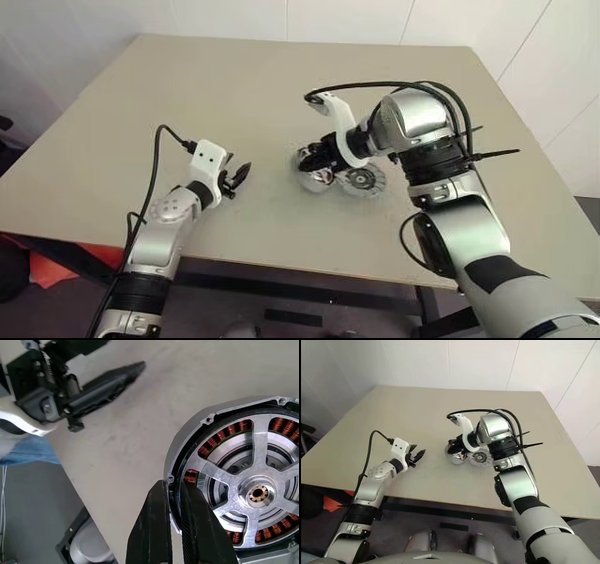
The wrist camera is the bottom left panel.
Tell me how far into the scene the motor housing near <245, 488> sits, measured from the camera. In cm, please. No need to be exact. 9 centimetres
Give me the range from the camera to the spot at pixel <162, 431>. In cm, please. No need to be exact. 23 centimetres
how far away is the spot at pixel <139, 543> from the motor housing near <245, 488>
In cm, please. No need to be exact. 5 centimetres
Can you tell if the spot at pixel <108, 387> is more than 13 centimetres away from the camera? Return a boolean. true
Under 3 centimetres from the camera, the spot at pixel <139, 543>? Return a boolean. false
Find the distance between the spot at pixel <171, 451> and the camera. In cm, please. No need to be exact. 10 centimetres
